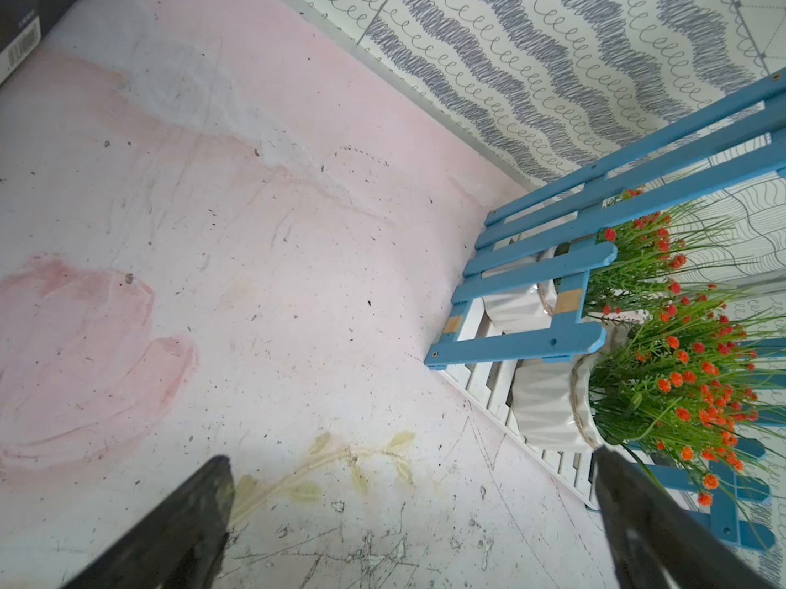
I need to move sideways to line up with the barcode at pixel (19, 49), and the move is 9in to the left.
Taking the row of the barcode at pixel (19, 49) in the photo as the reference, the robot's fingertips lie below it.
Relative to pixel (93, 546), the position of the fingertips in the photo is higher.
